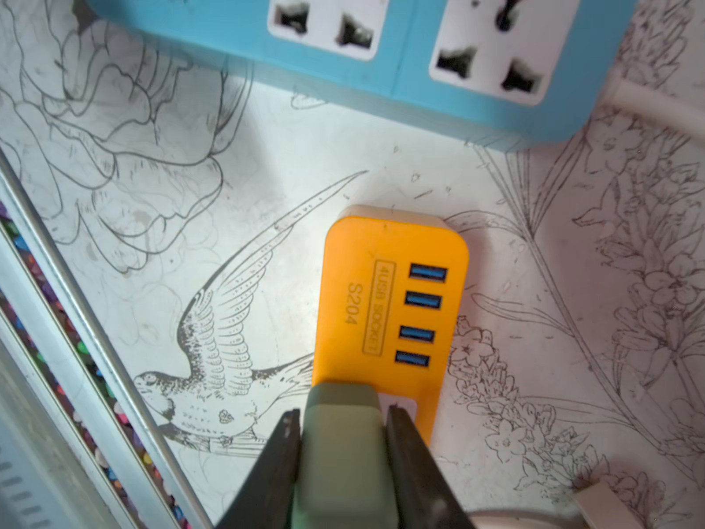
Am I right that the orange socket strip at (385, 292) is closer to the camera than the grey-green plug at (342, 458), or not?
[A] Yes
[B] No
B
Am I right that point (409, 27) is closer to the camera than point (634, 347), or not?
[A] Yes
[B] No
A
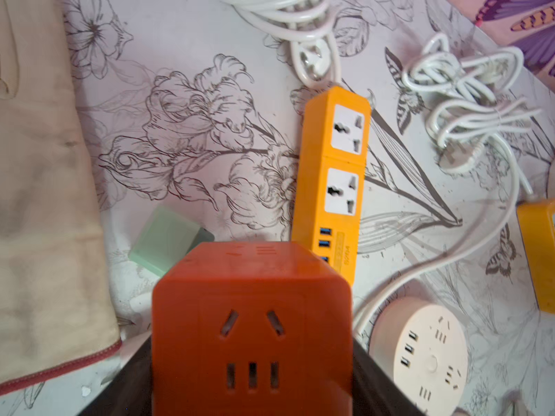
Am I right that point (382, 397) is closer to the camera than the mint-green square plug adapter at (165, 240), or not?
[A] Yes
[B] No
A
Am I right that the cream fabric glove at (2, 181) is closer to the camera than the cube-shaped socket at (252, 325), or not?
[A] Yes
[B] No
B
